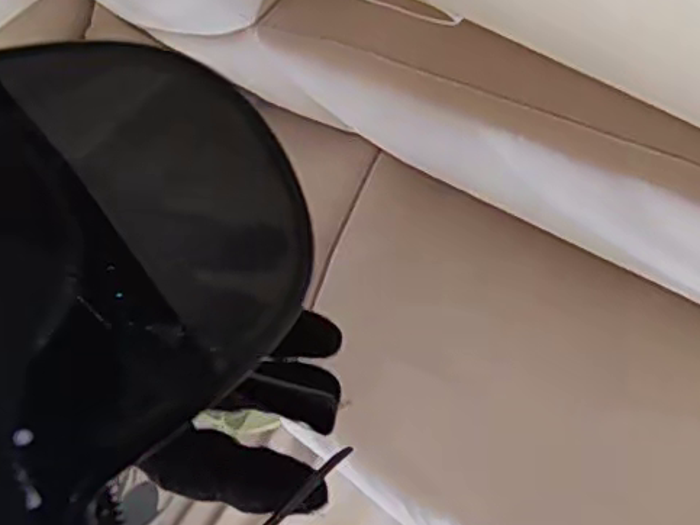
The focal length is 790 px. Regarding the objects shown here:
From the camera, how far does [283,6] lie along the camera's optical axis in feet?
2.676

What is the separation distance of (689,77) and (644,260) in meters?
0.109

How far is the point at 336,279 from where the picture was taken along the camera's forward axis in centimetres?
59.7

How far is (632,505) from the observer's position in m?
0.441

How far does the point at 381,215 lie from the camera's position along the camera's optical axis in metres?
0.596

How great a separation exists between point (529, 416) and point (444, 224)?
6.13 inches

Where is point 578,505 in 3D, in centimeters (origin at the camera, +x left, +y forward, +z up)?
(-13.5, 45.5, -14.4)

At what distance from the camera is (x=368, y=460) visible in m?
0.535

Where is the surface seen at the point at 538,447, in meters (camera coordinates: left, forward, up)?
(-0.117, 0.480, -0.115)

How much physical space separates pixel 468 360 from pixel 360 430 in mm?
92

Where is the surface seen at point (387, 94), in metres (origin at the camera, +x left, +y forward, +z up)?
(-0.030, 0.646, 0.132)

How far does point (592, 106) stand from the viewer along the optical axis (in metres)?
0.547

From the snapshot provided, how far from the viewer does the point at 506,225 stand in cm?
55.0

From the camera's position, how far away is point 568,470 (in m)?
0.466

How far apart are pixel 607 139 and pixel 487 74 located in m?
0.120

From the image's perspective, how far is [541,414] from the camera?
488mm

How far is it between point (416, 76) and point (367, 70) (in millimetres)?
54

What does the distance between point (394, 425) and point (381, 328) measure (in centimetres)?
7.1
